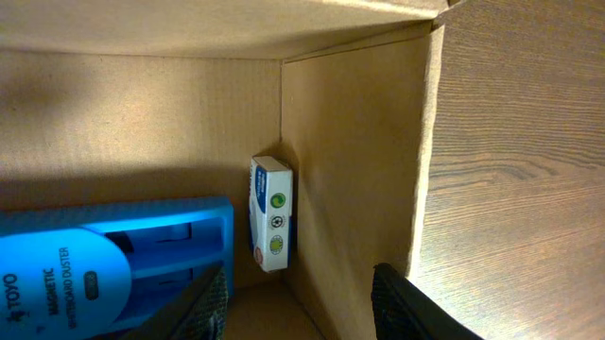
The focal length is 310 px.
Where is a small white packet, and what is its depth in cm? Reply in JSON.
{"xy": [271, 212], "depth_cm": 14.3}
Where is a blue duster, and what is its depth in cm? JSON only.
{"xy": [85, 274], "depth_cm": 11.9}
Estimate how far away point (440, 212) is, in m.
0.24
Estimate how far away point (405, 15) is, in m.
0.07
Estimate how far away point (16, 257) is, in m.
0.11
